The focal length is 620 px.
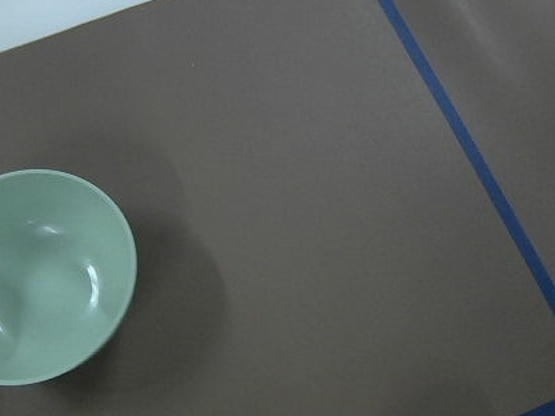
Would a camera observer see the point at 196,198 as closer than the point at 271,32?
Yes

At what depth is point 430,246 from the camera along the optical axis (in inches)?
17.25

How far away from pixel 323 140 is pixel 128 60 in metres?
0.17

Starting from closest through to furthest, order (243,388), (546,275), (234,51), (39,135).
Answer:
(243,388) < (546,275) < (39,135) < (234,51)

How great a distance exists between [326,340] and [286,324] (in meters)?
0.03

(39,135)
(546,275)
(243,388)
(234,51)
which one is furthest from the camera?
(234,51)

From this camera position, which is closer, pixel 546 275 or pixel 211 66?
pixel 546 275

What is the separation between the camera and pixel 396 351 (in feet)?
1.35

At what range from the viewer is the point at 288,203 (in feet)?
1.47

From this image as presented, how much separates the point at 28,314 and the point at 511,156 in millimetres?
360

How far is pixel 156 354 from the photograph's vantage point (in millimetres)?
406

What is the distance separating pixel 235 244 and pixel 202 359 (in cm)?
8.3

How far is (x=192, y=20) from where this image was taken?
0.50m

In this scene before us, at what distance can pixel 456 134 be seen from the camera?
47.0 centimetres

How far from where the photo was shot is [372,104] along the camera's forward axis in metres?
0.48

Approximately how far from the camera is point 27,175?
0.39 m

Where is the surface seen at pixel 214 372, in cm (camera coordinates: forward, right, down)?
(40.3, -4.2, 10.9)

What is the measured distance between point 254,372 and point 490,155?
0.23 metres

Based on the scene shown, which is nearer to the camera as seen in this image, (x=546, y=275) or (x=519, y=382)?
(x=519, y=382)

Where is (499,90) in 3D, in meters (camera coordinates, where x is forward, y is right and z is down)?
(0.485, 0.168, -0.089)

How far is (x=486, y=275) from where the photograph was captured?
431mm

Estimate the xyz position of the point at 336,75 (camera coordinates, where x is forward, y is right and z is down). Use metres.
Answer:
(0.488, 0.045, -0.102)

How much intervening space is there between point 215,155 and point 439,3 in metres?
0.22
